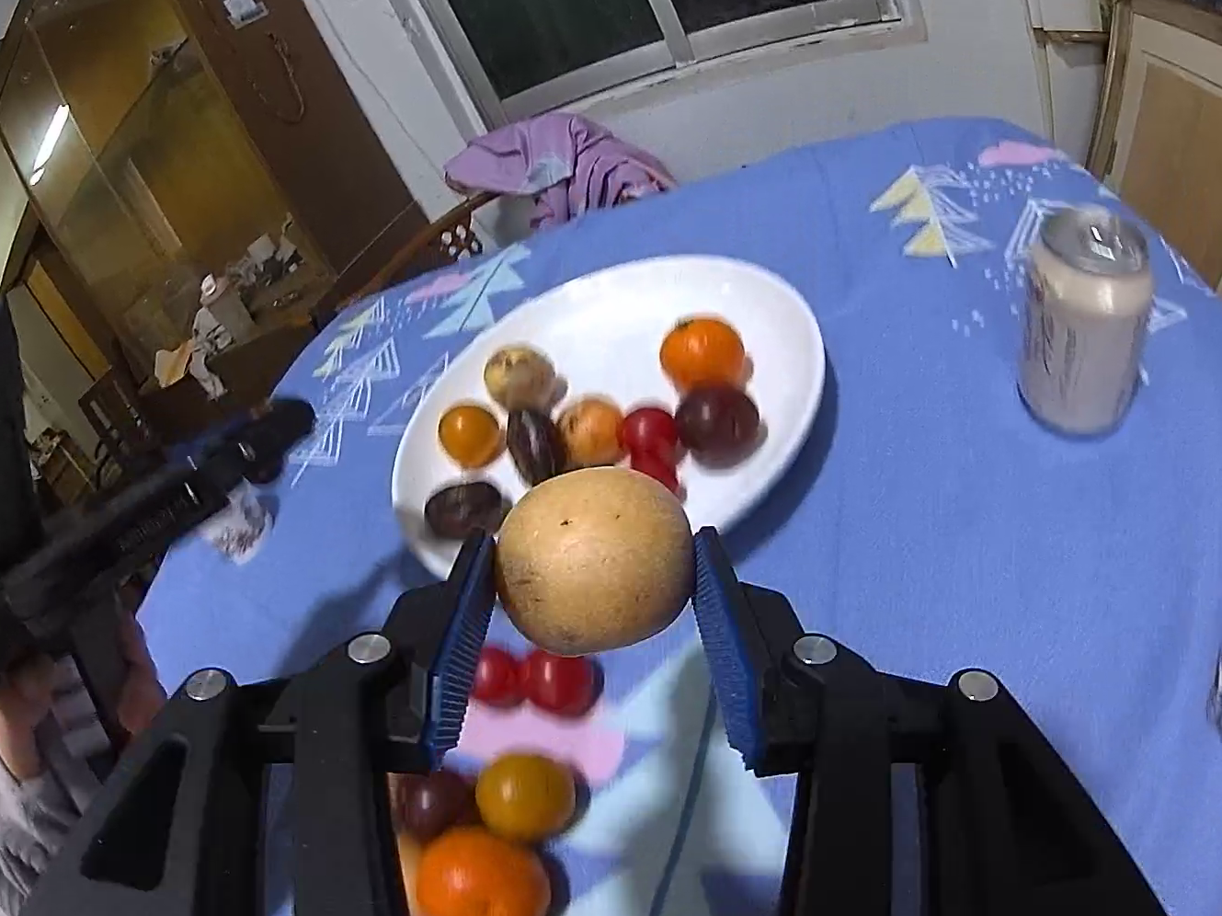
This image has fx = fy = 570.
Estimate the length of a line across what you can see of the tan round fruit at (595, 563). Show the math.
Physical size ≈ 3.9 cm
Edges: (580, 470), (609, 650)
Apparent size = √((609 - 580)² + (650 - 470)²) = 182 px
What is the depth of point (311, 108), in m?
1.126
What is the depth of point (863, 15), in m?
1.020
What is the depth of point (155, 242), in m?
1.305
